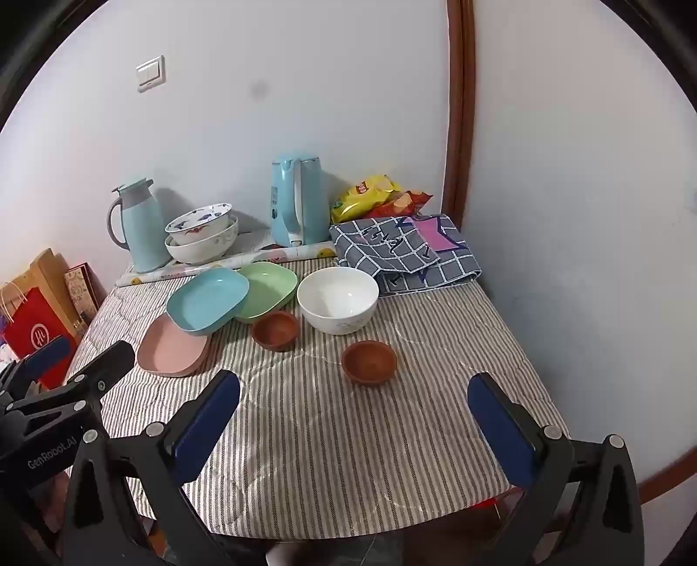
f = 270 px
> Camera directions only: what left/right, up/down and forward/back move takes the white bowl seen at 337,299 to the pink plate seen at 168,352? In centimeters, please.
29 cm to the left, then 9 cm down, then 8 cm back.
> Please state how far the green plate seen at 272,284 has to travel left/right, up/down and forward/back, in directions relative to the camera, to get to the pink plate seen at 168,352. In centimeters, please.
16 cm to the left, then 12 cm down, then 14 cm back.
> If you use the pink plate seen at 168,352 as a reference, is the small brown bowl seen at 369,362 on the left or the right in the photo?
Right.
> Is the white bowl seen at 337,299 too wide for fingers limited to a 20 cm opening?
No.
